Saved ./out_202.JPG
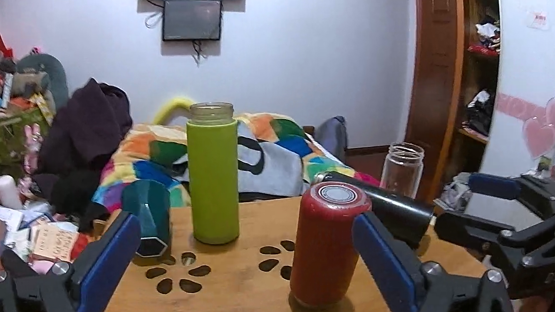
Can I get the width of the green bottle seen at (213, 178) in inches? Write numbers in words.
Two inches
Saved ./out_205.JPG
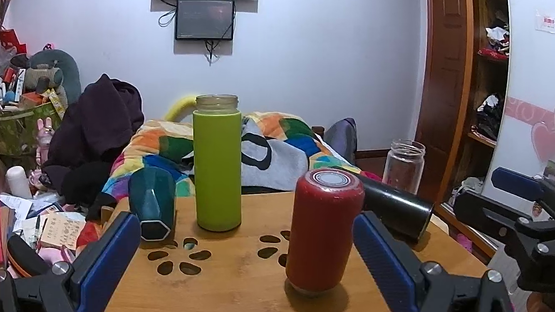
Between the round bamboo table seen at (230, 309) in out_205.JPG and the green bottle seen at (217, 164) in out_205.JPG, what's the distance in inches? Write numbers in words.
Seven inches
